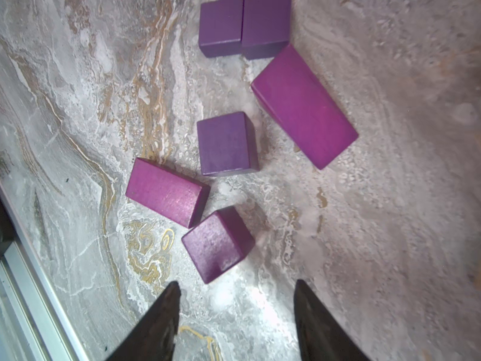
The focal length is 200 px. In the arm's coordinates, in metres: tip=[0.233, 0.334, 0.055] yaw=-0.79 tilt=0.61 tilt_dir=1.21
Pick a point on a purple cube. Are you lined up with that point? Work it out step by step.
Purple cube: at (217, 243)
Where the gripper would land if lowered vertically: (252, 263)
Gap right in the picture ≈ -0.015 m
Gap up in the picture ≈ 0.018 m
Picture right, in the arm's axes = (cos(yaw), sin(yaw)) = (cos(-0.79), sin(-0.79)) = (0.704, -0.710)
Picture up, in the arm's axes = (-sin(yaw), cos(yaw)) = (0.710, 0.704)
Move = gap right · picture right + gap up · picture up = -0.015 · (0.704, -0.710) + 0.018 · (0.710, 0.704) = (0.002, 0.023) m
Target = tip + move = (0.233, 0.334) + (0.002, 0.023) = (0.235, 0.357) m
Length of the move = √(0.002² + 0.023²) = 0.023 m
Lined up (within 0.02 m)? 0.023 ≥ 0.02, so no
